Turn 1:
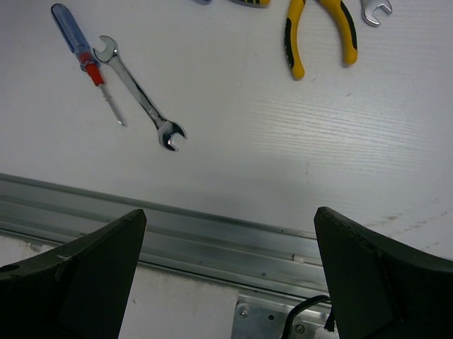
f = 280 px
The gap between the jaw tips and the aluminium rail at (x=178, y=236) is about 19.1cm.
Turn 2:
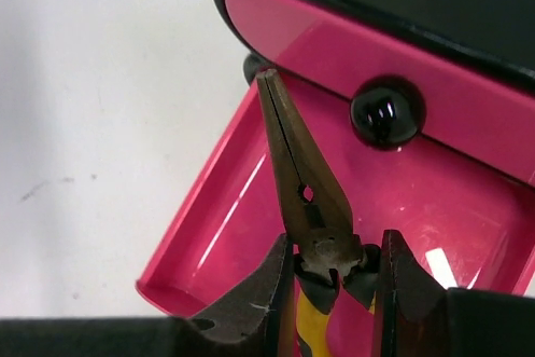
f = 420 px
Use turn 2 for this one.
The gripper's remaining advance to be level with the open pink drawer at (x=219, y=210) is 7.4cm.
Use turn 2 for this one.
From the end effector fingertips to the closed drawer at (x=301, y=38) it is 9.2cm.
